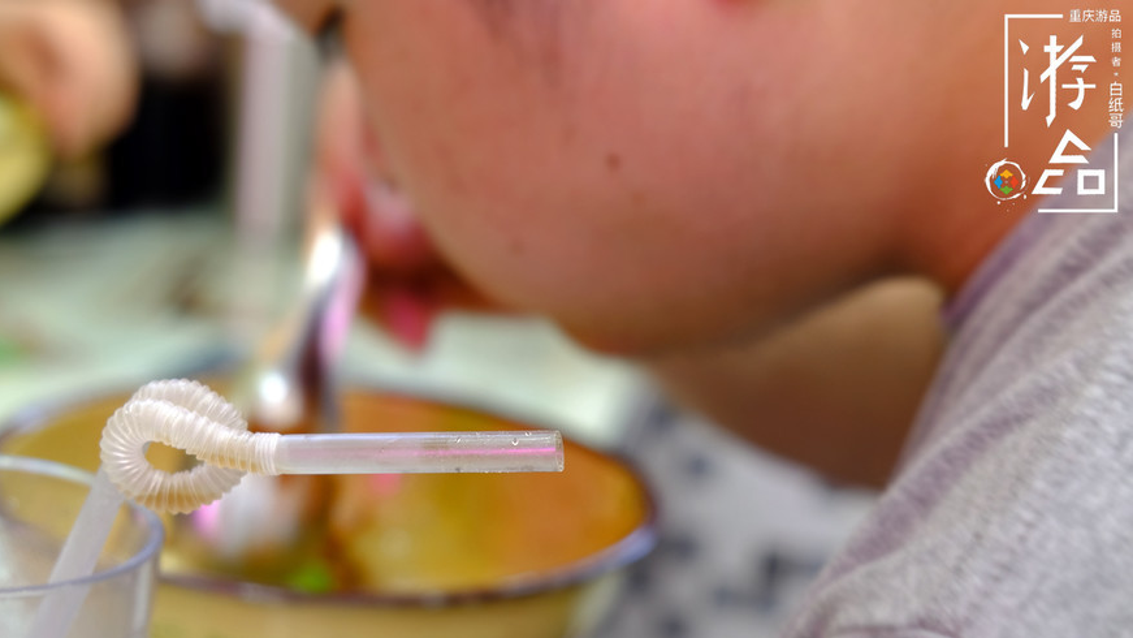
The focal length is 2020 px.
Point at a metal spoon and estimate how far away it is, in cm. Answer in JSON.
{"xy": [286, 405], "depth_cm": 59.3}
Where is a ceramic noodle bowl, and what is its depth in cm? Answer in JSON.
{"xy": [383, 603], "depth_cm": 46.0}
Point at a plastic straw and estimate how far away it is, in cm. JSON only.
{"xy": [57, 612], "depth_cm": 35.8}
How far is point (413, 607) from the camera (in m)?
0.462
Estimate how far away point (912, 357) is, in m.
0.595
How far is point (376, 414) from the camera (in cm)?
61.6
